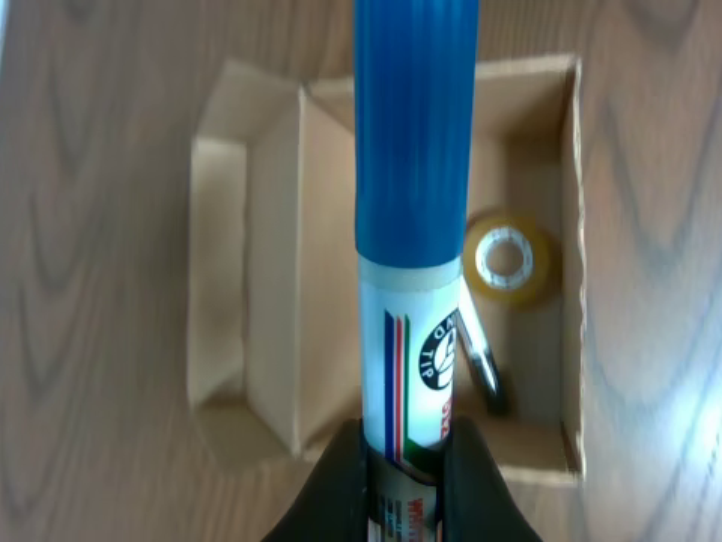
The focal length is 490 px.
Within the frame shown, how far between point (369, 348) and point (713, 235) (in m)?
0.293

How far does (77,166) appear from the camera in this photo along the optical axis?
44.2 centimetres

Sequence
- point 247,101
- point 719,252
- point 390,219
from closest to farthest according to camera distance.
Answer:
point 390,219, point 719,252, point 247,101

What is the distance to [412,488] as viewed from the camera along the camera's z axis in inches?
3.03

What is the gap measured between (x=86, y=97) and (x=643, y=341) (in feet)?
1.579

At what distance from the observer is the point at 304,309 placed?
0.257 m

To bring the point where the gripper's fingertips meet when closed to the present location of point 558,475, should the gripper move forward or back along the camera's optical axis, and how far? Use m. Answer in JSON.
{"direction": "forward", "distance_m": 0.116}

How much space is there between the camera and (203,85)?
0.400m

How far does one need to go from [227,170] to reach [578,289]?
0.894 ft

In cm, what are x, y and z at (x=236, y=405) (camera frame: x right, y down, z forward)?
(-9.1, 10.0, 37.0)

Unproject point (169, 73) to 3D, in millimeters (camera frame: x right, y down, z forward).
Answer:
(-157, -163, 413)

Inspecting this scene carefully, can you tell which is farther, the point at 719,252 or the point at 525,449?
the point at 719,252

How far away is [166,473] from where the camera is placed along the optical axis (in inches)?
15.66

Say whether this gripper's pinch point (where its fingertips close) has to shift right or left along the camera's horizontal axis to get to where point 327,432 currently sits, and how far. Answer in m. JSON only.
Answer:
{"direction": "left", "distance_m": 0.024}

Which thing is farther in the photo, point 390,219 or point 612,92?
point 612,92

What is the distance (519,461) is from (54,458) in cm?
40.5

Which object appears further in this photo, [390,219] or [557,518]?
[557,518]

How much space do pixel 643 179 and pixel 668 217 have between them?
28 mm

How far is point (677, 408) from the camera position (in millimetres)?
278

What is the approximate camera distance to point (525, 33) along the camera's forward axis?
0.317 m

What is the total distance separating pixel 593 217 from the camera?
29.8cm

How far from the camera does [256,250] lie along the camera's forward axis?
342mm

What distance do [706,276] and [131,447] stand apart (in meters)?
0.438

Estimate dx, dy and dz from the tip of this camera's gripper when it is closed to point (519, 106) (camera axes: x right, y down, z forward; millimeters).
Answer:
(79, -122, 161)

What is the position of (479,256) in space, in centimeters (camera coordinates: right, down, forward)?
(7.6, -0.9, 31.1)

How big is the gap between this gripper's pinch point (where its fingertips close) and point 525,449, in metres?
0.181

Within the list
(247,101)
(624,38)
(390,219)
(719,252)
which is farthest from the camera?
(247,101)
